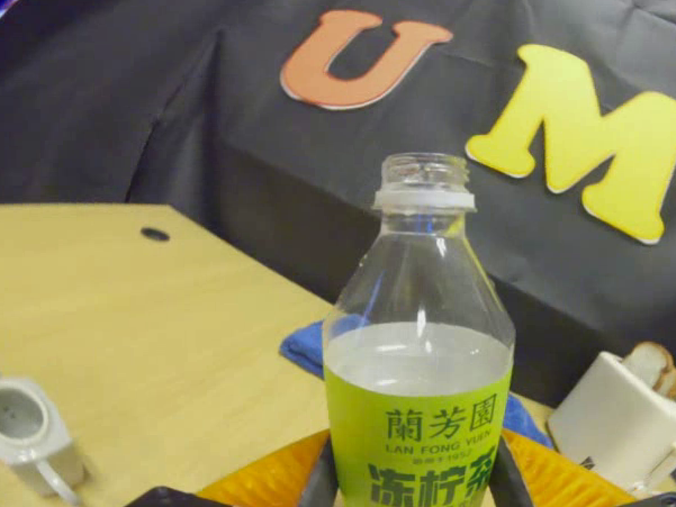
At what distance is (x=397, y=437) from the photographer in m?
0.08

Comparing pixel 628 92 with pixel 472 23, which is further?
pixel 472 23

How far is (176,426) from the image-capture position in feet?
0.75

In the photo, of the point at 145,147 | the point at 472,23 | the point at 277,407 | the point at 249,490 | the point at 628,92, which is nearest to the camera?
the point at 249,490

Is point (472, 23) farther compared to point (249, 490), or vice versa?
point (472, 23)

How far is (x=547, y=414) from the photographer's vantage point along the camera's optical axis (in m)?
0.46

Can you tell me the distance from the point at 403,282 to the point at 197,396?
264 millimetres

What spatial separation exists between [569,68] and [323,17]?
1.935 ft

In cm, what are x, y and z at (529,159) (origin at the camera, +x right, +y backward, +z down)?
(29.8, -50.5, -18.0)

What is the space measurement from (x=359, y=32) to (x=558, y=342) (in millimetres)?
817

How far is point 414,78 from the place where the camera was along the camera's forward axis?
23.99 inches

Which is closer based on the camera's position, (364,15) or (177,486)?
(177,486)

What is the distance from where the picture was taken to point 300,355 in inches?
15.02

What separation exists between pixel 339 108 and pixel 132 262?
1.582 ft

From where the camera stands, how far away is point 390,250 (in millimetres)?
101

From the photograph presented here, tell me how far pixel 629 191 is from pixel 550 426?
0.44 metres

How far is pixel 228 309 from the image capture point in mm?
459

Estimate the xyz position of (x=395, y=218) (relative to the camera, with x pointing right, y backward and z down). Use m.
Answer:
(0.016, -0.103, -0.011)

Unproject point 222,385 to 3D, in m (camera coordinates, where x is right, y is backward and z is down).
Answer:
(-0.115, -0.306, 0.134)

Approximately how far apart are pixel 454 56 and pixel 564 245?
461 millimetres

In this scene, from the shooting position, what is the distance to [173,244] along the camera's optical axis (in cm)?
59.3

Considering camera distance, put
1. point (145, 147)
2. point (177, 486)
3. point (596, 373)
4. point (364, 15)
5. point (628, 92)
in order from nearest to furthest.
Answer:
point (177, 486), point (596, 373), point (628, 92), point (364, 15), point (145, 147)

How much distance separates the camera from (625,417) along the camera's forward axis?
0.26 meters
